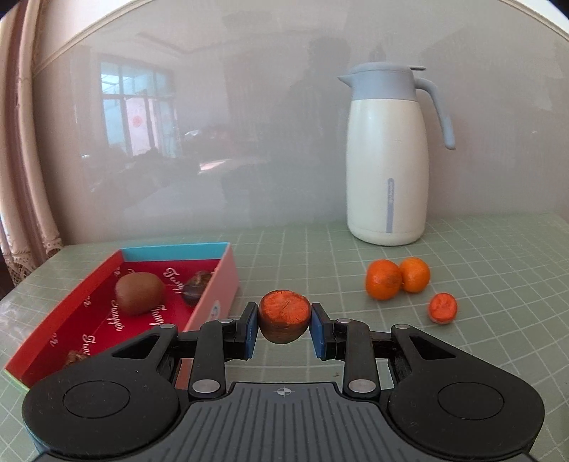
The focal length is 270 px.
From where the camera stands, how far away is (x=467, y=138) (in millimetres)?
388

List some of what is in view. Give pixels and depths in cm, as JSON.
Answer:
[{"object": "grey-blue lid", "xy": [382, 86], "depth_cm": 28.4}, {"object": "small orange fruit", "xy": [443, 307], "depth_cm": 21.2}, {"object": "brown kiwi", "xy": [139, 293], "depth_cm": 25.8}]

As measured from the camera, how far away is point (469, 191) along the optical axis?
1.405ft

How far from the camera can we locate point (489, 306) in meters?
0.219

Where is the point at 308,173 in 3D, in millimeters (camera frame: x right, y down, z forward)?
(44, -126, 454)

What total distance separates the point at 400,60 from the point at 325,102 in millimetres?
166

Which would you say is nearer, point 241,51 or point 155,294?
point 155,294

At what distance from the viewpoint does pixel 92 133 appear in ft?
1.453

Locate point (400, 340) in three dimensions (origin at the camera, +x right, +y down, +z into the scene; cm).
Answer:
(4.0, 3.3, 8.2)

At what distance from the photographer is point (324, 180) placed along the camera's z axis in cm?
45.5

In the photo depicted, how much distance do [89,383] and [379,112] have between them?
0.371m

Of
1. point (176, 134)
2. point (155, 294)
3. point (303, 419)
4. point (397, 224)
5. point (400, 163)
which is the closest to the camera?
point (303, 419)

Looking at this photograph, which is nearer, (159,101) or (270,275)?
(270,275)

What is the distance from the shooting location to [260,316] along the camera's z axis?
13.4cm

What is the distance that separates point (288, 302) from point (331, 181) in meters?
0.360

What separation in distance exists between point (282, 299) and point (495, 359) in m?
0.198

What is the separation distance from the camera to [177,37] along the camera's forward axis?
0.359 meters

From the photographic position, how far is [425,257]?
326 millimetres
